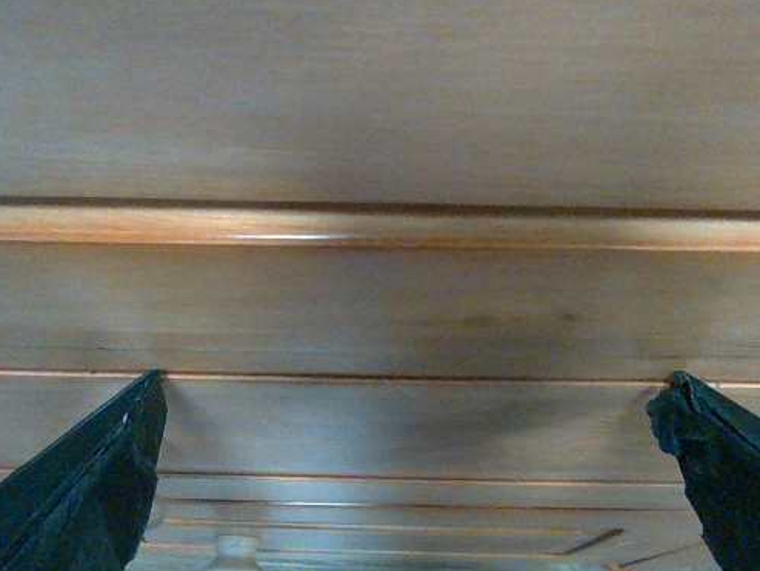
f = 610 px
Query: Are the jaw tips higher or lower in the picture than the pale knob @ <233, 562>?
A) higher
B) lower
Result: A
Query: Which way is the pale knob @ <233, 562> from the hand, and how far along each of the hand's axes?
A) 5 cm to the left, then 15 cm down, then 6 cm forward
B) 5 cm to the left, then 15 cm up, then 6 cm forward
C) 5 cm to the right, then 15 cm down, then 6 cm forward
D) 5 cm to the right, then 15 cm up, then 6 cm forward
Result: A
